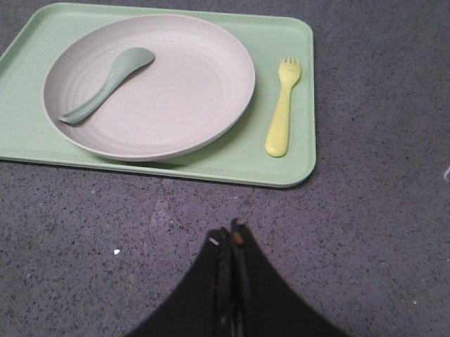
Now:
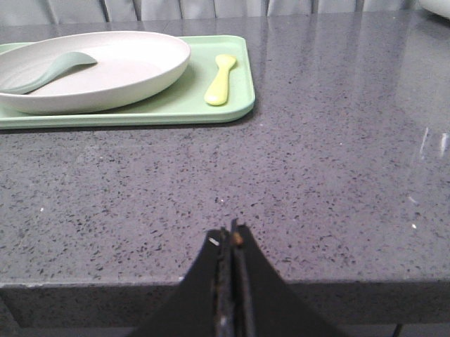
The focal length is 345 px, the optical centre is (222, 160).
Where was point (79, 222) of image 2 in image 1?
hidden
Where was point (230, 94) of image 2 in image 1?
[290, 137]
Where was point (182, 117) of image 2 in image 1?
[244, 181]
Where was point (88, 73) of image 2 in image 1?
[149, 78]
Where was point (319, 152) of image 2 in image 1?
[368, 247]
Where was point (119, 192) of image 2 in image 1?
hidden
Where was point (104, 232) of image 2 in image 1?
hidden
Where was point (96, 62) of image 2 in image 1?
[156, 57]
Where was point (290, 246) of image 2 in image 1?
out of view
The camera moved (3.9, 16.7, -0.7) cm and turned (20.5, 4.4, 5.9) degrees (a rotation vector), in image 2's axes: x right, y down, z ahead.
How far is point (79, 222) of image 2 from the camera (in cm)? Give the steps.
Match in image 1: hidden, so can't triangulate
Estimated depth ≈ 21.2 cm
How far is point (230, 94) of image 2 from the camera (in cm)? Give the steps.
Match in image 1: (290, 137)
Lens distortion: small
Without the rotation = (290, 137) rotated by (-20.5, -4.4, -5.9) degrees = (268, 257)
Disparity in y = 257 - 94 = 163 px
Pixels from centre = 257 - 160 = 97 px
Depth = (focal length * move down - pixels from centre * move ahead) / disparity = (345 * 16.7 - 97 * (-0.7)) / 163 = (5761.5 - (-67.9)) / 163 = 5829.4 / 163 = 35.8 cm
